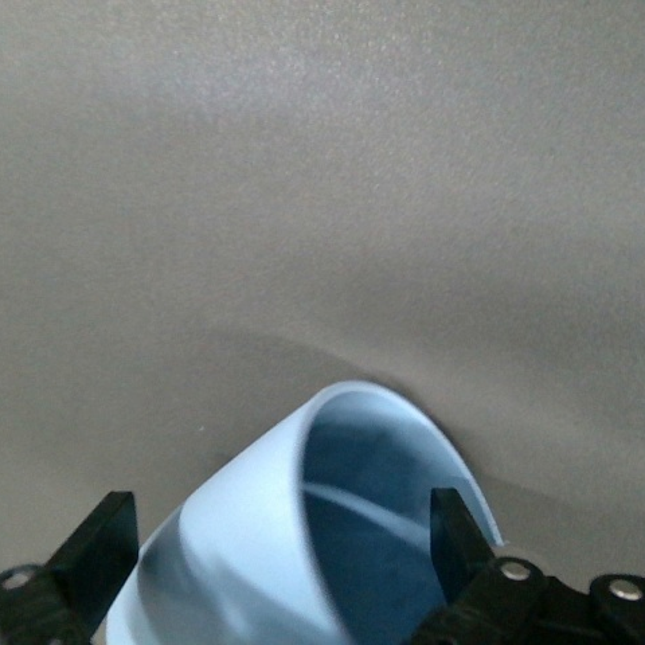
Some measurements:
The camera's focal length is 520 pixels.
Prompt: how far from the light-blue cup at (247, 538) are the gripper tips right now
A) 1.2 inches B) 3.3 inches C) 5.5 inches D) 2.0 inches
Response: D) 2.0 inches

